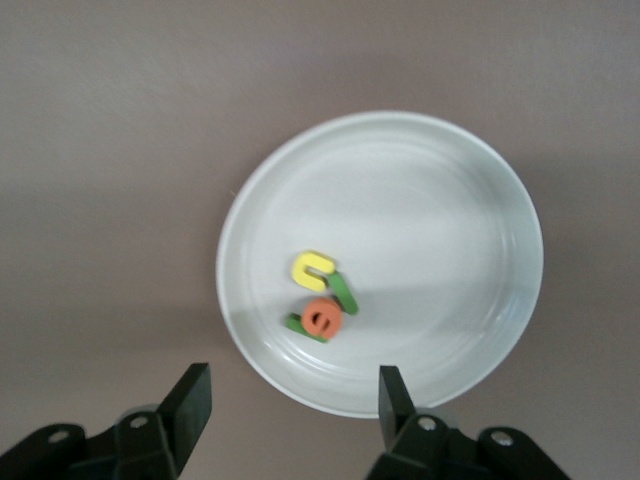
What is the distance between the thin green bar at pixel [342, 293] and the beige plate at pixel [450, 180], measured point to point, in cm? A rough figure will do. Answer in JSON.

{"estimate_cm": 10}

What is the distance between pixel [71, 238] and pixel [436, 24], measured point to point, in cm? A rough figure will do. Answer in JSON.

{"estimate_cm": 26}

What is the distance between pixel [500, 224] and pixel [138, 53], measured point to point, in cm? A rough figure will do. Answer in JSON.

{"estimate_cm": 24}

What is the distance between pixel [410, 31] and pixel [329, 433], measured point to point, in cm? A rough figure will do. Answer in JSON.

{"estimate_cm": 28}

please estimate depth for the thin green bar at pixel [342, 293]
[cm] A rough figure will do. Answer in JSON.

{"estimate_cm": 26}

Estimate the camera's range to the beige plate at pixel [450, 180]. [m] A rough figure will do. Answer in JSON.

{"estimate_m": 0.24}

